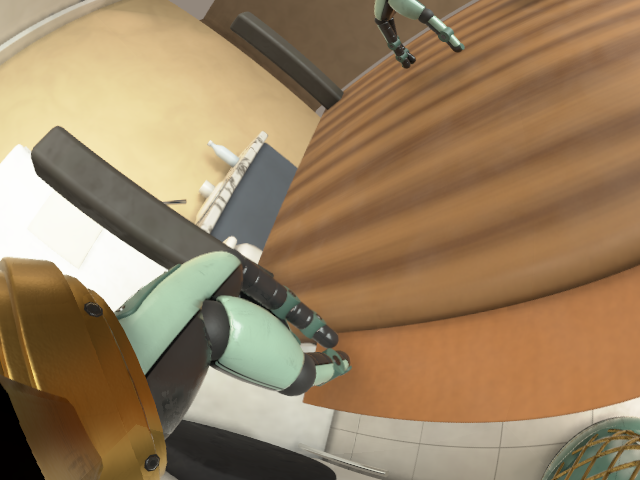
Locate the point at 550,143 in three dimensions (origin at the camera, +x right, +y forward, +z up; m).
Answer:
(0.147, 0.122, 0.061)

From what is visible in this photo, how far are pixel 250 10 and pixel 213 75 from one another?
3.703 metres

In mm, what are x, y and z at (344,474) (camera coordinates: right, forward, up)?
(88, 723, -845)

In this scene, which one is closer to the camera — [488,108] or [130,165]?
[488,108]

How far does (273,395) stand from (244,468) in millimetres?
547

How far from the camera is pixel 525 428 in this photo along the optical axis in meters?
0.513

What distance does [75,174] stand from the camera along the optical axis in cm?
18.1

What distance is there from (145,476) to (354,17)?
17.313 feet

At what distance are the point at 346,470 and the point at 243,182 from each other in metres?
1.363

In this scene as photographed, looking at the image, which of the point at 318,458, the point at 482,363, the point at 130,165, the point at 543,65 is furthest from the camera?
the point at 130,165

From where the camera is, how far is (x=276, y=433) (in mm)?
872

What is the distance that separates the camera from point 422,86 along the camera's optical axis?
0.977 feet

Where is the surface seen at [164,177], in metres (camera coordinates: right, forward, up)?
(-0.814, 1.241, 0.327)

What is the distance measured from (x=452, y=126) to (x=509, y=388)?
21.0cm

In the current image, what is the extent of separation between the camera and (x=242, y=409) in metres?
0.828

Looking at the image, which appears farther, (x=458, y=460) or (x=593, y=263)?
(x=458, y=460)

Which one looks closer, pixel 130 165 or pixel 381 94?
pixel 381 94

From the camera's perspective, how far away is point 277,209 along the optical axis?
1381mm

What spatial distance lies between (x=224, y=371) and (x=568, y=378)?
140 millimetres

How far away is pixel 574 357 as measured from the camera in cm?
7.5

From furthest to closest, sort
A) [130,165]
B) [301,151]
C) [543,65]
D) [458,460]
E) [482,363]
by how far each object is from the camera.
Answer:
[301,151], [130,165], [458,460], [543,65], [482,363]

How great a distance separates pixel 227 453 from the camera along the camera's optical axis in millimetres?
471

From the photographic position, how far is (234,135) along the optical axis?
164.0 centimetres
